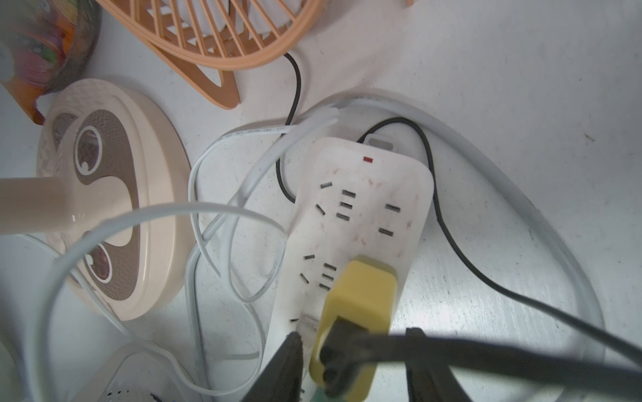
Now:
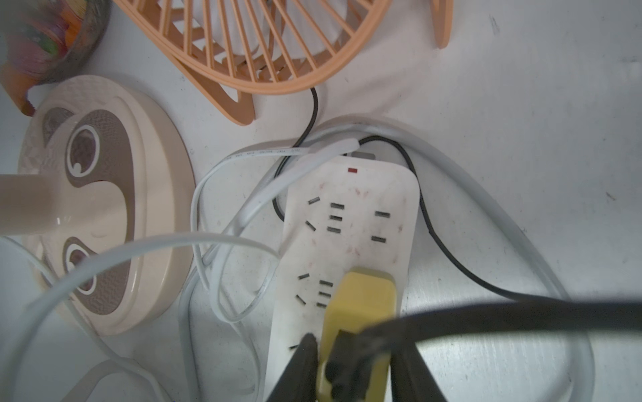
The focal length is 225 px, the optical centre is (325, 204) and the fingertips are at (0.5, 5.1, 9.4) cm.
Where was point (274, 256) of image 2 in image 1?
[283, 235]
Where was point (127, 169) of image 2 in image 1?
[128, 163]
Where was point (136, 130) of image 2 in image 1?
[133, 126]
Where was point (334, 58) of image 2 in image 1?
[295, 23]
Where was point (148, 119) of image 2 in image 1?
[143, 115]
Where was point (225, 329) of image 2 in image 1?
[232, 306]
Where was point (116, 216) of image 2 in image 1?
[122, 207]
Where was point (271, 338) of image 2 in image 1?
[273, 311]
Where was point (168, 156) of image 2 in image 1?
[163, 147]
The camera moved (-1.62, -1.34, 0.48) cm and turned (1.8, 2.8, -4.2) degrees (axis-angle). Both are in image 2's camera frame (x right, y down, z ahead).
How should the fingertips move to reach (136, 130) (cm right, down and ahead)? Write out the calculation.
In image 1: (133, 126)
Lens distortion: small
With the camera's turn undone = (133, 126) rotated by (-1.8, -2.8, 4.2) degrees = (122, 116)
Parallax in x = 122 − 136 = -14 px
Pixels from centre = 122 − 325 = -203 px
Depth = (focal length × move right − pixels from centre × move ahead) ÷ parallax = (225 × (-1.62) − (-203) × 0.48) ÷ (-14) = (-364.5 − (-97.44)) ÷ (-14) = -267.06 ÷ (-14) = 19.1 cm
Right of the camera ≈ -16.1 cm
Down from the camera ≈ -5.9 cm
Offset = (right, down, depth) − fingertips = (-16.1, -5.9, 19.1) − (0.5, 5.1, 9.4) = (-16.6, -11.0, 9.7) cm
Would the fingertips close on that exact spot? no
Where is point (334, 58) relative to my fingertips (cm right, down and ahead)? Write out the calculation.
In image 1: (295, 23)
Lens distortion: small
With the camera's turn undone = (295, 23) rotated by (-1.8, -2.8, 4.2) degrees = (298, 31)
Parallax in x = 298 − 334 = -36 px
Pixels from centre = 298 − 325 = -27 px
Depth = (focal length × move right − pixels from centre × move ahead) ÷ parallax = (225 × (-1.62) − (-27) × 0.48) ÷ (-36) = (-364.5 − (-12.96)) ÷ (-36) = -351.54 ÷ (-36) = 9.8 cm
Right of the camera ≈ 0.4 cm
Down from the camera ≈ -5.9 cm
Offset = (right, down, depth) − fingertips = (0.4, -5.9, 9.8) − (0.5, 5.1, 9.4) = (-0.1, -11.0, 0.4) cm
Would the fingertips close on that exact spot? no
